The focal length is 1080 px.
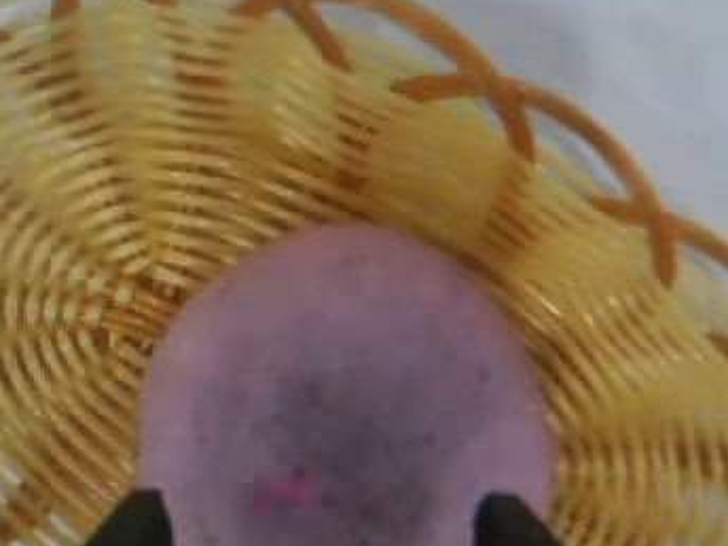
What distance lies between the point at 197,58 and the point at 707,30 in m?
0.083

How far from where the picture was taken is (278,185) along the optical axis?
183mm

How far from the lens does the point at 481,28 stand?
187 millimetres

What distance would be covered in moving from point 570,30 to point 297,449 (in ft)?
0.281

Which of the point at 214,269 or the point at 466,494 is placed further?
the point at 214,269

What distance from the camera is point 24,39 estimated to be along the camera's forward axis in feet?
0.544

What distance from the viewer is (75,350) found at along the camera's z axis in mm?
190

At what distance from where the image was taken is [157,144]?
182mm

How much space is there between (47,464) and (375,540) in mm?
70

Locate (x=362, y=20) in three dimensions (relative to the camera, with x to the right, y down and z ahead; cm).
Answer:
(0.0, -4.1, 17.5)

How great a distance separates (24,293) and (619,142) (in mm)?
102

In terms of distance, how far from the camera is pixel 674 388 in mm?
167

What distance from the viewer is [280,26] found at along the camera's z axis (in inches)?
6.40

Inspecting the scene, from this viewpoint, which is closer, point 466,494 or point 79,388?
point 466,494

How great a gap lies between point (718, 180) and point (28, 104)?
0.372ft

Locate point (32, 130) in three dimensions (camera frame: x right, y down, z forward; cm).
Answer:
(-5.4, -2.3, 17.6)

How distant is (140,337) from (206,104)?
0.145ft

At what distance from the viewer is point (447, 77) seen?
0.526ft

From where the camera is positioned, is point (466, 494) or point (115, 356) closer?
point (466, 494)

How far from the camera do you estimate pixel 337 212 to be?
0.601 feet

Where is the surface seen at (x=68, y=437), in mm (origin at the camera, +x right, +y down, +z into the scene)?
(-52, 29, 189)
